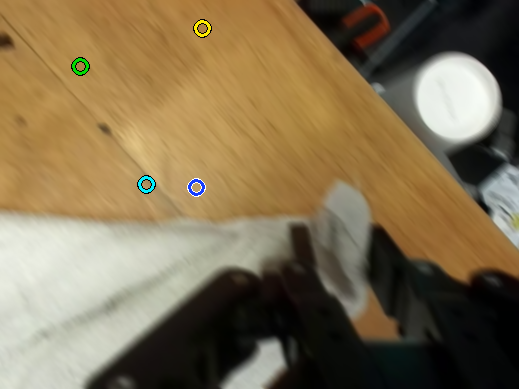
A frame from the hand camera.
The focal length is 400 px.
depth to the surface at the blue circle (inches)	9.6
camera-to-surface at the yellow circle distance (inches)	9.9
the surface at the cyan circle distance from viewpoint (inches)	9.5
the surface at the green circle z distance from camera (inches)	9.5
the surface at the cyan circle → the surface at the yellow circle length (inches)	4.1
